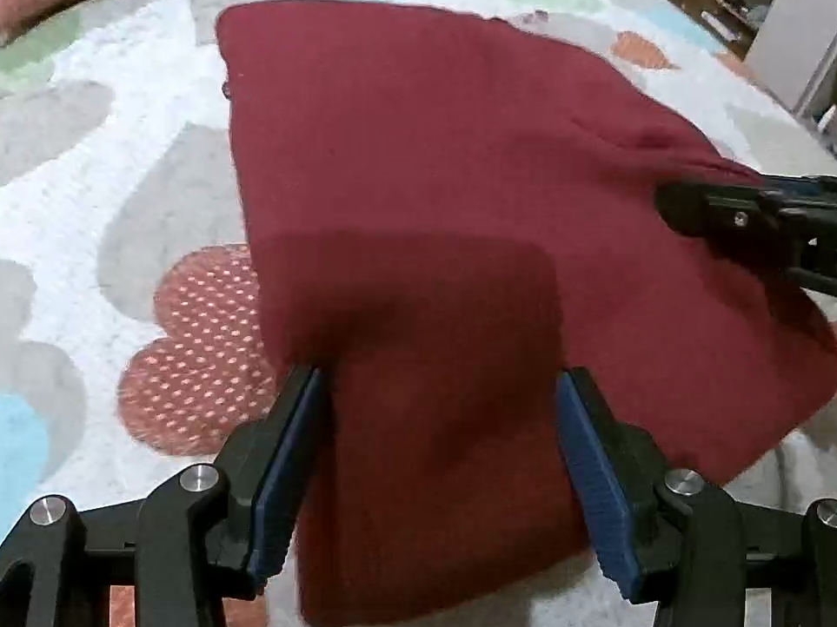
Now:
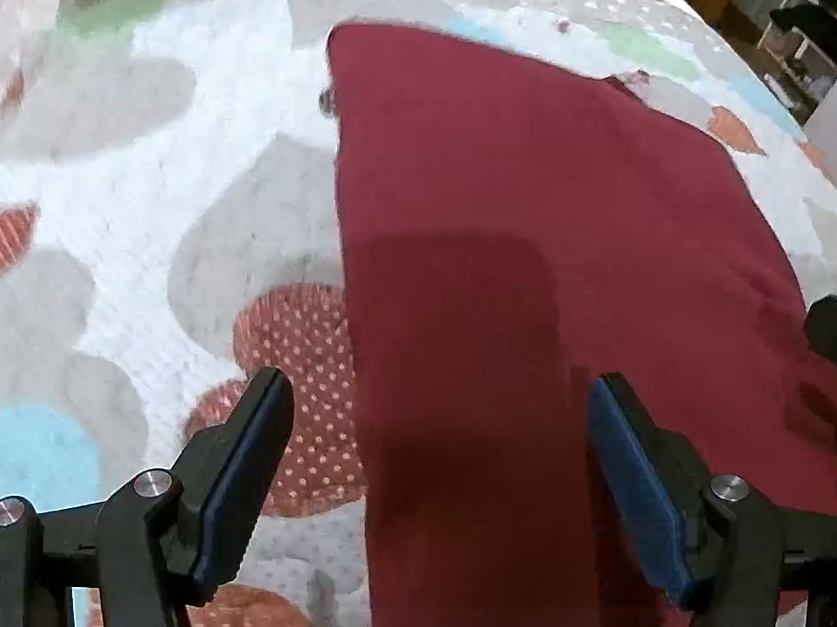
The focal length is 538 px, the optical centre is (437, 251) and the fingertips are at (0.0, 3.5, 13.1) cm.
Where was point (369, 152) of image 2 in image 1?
[266, 123]
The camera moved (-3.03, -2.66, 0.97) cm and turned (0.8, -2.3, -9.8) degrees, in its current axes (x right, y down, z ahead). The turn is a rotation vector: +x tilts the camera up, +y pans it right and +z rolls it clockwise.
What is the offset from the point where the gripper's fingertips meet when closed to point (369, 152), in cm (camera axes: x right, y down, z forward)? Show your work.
In image 1: (266, 123)
Lens distortion: too large to triangulate
Depth: about 18.2 cm
Right of the camera = (x - centre x) * depth / focal length = (369 - 437) * 18.2 / 538 = -2.3 cm
Down from the camera = (y - centre y) * depth / focal length = (152 - 251) * 18.2 / 538 = -3.3 cm
Offset = (right, down, depth) - fingertips = (-2.3, -3.3, 18.2) - (0.0, 3.5, 13.1) = (-2.3, -6.8, 5.1) cm
Between the fingers? no
